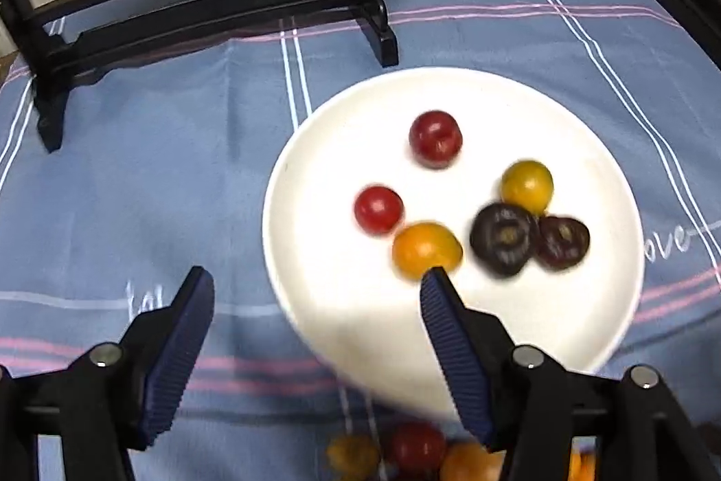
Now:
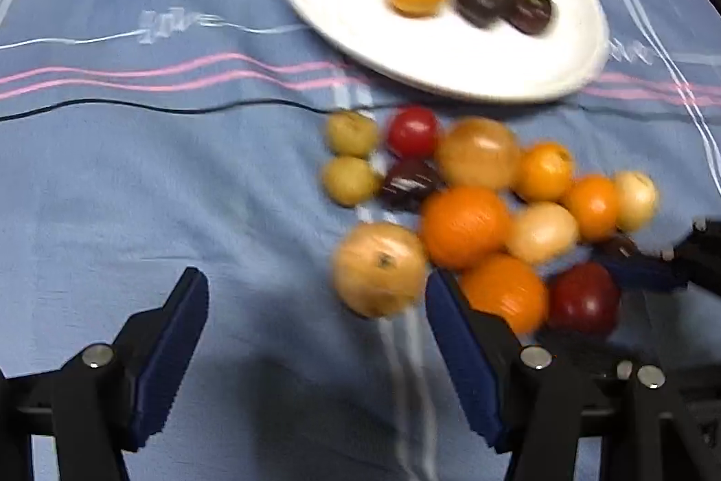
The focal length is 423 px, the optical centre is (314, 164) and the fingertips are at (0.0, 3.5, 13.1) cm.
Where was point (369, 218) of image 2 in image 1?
out of view
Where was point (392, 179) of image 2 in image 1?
out of view
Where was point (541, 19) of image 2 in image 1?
[573, 259]
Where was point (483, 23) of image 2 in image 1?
[504, 276]
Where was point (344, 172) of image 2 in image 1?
out of view
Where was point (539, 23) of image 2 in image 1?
[570, 262]
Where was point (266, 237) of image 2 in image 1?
out of view
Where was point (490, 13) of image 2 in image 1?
[513, 267]
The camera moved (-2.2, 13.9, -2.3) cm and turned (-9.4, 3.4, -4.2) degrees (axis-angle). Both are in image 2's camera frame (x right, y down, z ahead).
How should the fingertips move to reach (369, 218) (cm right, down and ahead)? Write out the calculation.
Match in image 1: out of view, so can't triangulate
Depth ≈ 22.0 cm
Right of the camera = (x - centre x) · depth / focal length = (369 - 314) · 22.0 / 423 = 2.9 cm
Down from the camera = (y - centre y) · depth / focal length = (218 - 164) · 22.0 / 423 = 2.8 cm
From the fingertips = (right, down, depth) - fingertips = (2.9, 2.8, 22.0) - (0.0, 3.5, 13.1) = (2.9, -0.7, 8.9) cm
Would the fingertips close on that exact spot? no
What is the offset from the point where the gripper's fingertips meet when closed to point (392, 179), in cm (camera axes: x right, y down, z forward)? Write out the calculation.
Match in image 1: out of view, so can't triangulate
Depth ≈ 21.3 cm
Right of the camera = (x - centre x) · depth / focal length = (392 - 314) · 21.3 / 423 = 3.9 cm
Down from the camera = (y - centre y) · depth / focal length = (179 - 164) · 21.3 / 423 = 0.8 cm
From the fingertips = (right, down, depth) - fingertips = (3.9, 0.8, 21.3) - (0.0, 3.5, 13.1) = (3.9, -2.7, 8.2) cm
Would the fingertips close on that exact spot? no
